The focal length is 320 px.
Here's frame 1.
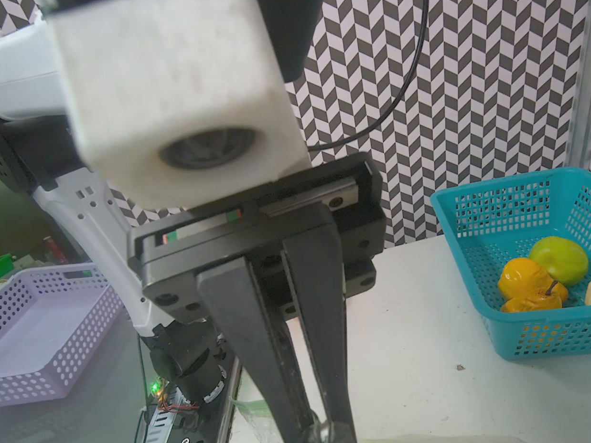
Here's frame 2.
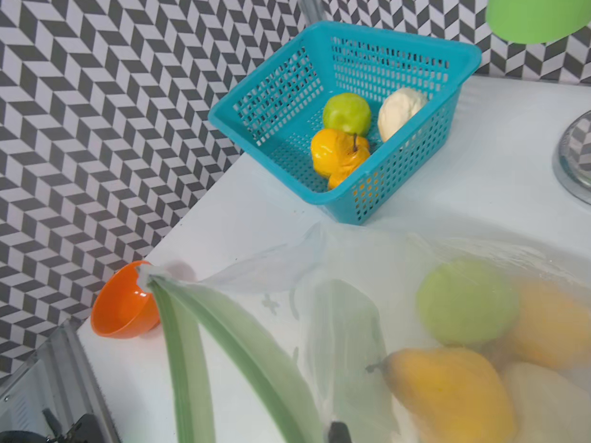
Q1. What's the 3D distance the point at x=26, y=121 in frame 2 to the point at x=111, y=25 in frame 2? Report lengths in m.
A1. Roughly 0.167 m in a straight line.

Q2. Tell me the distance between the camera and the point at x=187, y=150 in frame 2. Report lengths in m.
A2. I'd estimate 0.603 m.

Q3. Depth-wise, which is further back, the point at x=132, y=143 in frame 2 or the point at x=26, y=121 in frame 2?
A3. The point at x=132, y=143 in frame 2 sits farther back.

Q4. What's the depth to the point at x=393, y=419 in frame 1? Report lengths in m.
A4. Close to 0.374 m.

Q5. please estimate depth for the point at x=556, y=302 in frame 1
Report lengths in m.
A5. It's about 0.431 m away.

